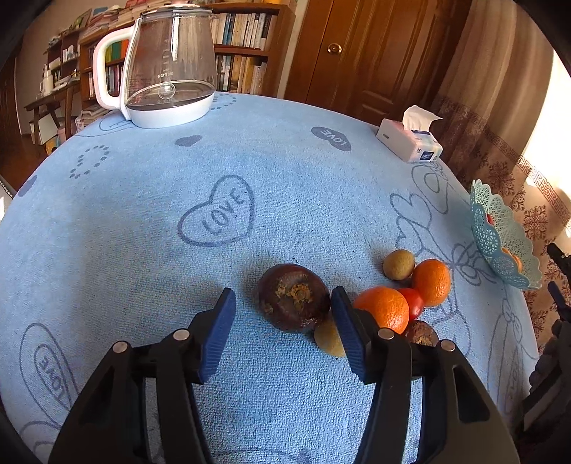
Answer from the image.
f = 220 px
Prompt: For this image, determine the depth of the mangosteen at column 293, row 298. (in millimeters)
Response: approximately 108 mm

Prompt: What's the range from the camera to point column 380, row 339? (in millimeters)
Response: approximately 71 mm

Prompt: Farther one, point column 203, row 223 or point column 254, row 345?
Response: point column 203, row 223

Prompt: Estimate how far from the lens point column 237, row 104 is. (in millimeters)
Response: approximately 331 mm

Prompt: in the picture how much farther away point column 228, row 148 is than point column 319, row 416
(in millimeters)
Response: approximately 138 mm

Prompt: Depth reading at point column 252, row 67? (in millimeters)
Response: approximately 830 mm

